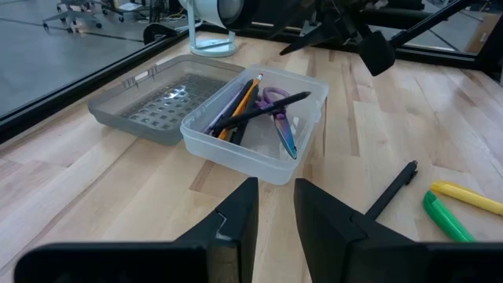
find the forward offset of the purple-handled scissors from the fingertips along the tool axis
14.8 centimetres
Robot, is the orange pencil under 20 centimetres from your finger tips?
no
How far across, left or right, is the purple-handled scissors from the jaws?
2.5 centimetres to the right
